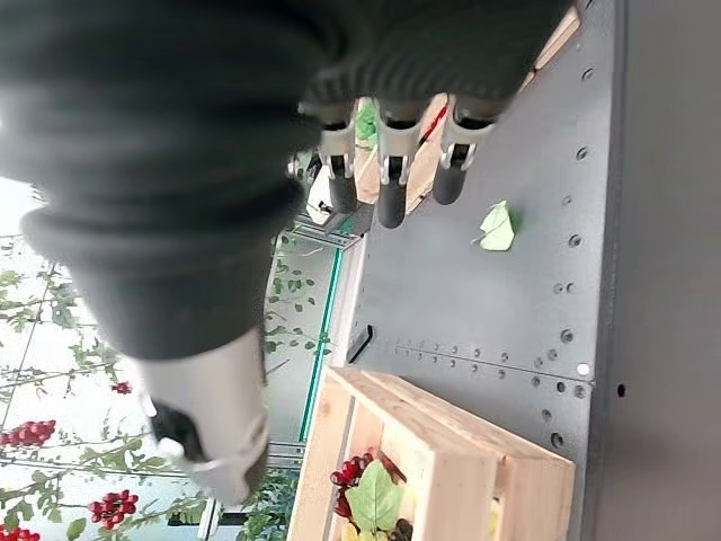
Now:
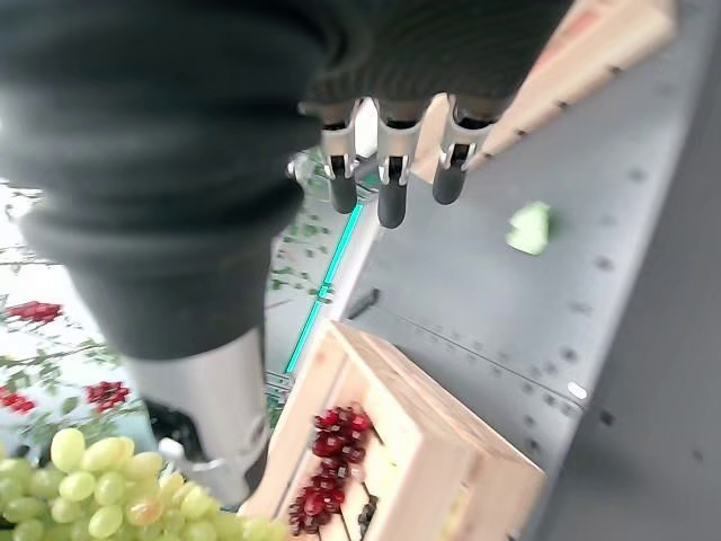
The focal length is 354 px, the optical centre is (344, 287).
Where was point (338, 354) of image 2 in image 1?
[344, 399]
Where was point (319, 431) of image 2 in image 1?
[340, 488]
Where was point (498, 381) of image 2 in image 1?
[506, 383]
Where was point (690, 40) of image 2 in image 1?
[590, 25]
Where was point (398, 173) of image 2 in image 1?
on the gripper
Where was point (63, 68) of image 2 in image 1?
on the gripper
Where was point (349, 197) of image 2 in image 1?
on the gripper
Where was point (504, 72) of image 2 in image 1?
on the gripper
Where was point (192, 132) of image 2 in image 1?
on the gripper
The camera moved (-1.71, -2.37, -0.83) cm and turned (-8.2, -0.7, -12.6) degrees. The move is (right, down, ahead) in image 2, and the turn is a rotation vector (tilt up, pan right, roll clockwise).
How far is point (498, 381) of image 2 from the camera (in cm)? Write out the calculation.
Match in image 1: (506, 383)
Lens distortion: small
With the camera's turn undone = (506, 383) rotated by (8.2, 0.7, 12.6) degrees = (487, 363)
Disparity in y = 363 - 381 = -18 px
Pixels from centre = 363 - 287 = 76 px
Depth = (focal length · move down - pixels from centre · move ahead) / disparity = (354 · (-2.37) - 76 · (-0.83)) / (-18) = (-838.98 - (-63.08)) / (-18) = -775.9 / (-18) = 43.1 cm
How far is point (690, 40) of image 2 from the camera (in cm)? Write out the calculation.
Match in image 1: (590, 25)
Lens distortion: too large to triangulate
Estimated depth ≈ 39.7 cm
